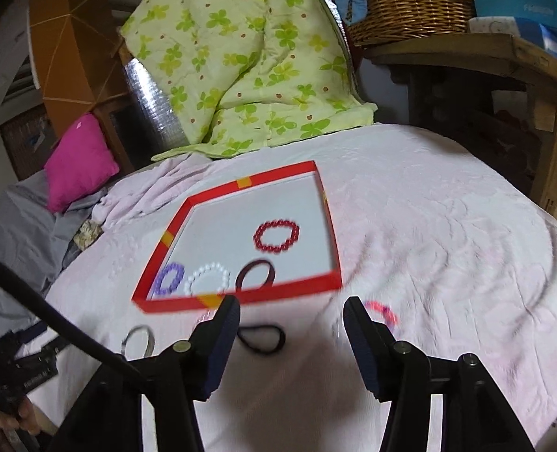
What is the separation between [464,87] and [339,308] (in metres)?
0.91

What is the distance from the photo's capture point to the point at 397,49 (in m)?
0.47

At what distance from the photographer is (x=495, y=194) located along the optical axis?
0.852 feet

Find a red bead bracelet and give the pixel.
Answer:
(276, 236)

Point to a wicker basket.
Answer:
(408,6)

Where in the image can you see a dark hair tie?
[256, 272]

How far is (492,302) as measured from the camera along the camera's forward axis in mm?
155

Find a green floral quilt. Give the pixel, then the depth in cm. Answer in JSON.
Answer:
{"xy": [242, 62], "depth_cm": 77.6}

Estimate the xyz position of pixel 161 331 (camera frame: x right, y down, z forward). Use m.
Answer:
(-0.147, 0.128, 0.254)

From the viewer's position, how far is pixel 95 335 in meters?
0.28

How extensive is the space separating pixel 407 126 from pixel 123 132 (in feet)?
3.80

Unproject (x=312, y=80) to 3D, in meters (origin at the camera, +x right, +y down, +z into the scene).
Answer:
(0.116, -0.536, 0.768)

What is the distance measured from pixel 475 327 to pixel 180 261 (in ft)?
1.25

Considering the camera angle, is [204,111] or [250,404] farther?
[204,111]

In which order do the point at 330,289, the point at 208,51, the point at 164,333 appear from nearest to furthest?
the point at 330,289 < the point at 164,333 < the point at 208,51

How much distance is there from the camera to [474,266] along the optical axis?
0.19 metres

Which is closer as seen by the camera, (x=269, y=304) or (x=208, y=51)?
(x=269, y=304)

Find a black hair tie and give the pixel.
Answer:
[262, 337]

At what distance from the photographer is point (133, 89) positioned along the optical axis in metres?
0.90

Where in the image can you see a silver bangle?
(140, 339)

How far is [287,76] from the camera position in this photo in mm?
788

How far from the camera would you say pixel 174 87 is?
0.86 metres

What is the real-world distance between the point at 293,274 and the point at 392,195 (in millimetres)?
197
